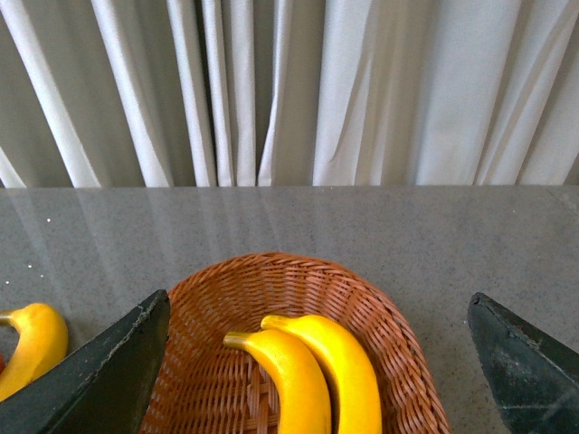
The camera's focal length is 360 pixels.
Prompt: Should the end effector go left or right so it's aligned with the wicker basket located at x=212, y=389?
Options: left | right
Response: left

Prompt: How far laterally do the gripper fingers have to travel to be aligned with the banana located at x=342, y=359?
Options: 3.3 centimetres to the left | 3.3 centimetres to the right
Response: 3.3 centimetres to the right

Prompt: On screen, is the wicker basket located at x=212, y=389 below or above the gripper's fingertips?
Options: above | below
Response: below

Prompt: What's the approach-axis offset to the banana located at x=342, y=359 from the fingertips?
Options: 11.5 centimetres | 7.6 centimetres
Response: 11.5 centimetres

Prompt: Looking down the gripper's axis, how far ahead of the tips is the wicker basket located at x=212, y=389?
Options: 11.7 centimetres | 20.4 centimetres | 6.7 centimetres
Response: 11.7 centimetres

